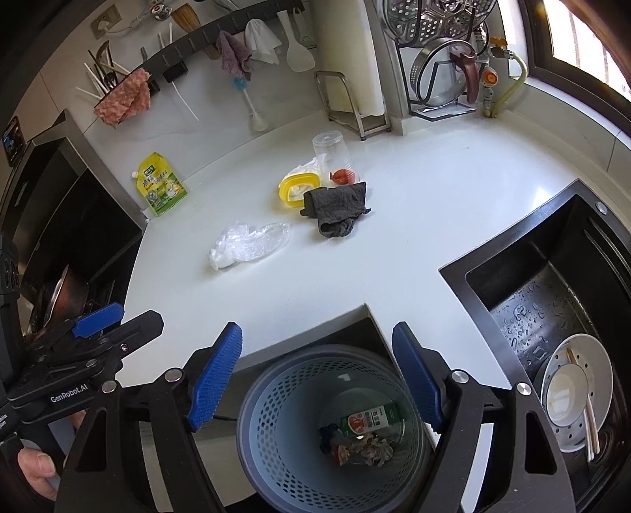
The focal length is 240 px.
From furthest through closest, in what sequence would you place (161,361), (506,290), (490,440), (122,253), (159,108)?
1. (122,253)
2. (159,108)
3. (506,290)
4. (161,361)
5. (490,440)

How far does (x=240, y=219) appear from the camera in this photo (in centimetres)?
44.6

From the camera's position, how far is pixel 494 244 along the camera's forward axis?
0.252 metres

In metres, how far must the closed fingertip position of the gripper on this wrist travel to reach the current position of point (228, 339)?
0.051

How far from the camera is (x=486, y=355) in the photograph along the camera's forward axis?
0.616ft

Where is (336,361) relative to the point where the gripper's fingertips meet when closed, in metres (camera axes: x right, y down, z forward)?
(0.026, 0.098, 0.206)

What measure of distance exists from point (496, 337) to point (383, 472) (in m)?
0.352

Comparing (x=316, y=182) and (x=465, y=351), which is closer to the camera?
(x=465, y=351)

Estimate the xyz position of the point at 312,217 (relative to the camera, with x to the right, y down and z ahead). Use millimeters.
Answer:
(-8, -82, 378)

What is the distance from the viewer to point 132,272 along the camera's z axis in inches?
19.82

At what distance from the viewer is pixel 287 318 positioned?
288 millimetres

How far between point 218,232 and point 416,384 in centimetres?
45.2

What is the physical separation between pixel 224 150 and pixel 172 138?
171 mm

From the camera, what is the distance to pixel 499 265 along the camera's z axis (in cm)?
26.5

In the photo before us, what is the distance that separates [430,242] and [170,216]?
0.659 metres

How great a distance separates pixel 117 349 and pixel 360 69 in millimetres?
520

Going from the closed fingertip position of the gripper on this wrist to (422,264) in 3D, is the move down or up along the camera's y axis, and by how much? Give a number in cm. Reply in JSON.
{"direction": "up", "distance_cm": 4.1}

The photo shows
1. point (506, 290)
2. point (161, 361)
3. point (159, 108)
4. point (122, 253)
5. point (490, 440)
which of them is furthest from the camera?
point (122, 253)

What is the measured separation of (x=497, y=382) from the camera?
0.552ft

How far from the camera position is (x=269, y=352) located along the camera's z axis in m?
0.286

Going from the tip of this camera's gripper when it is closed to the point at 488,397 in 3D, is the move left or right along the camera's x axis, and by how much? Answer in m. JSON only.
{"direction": "right", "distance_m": 0.061}

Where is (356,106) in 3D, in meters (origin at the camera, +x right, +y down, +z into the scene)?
(0.084, -0.344, 0.426)

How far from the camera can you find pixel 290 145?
0.589 meters

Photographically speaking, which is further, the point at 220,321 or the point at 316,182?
the point at 316,182

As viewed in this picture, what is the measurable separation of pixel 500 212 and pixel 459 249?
108 mm

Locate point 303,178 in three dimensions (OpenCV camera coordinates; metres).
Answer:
(-0.025, -0.167, 0.425)

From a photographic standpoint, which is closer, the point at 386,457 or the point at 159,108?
the point at 386,457
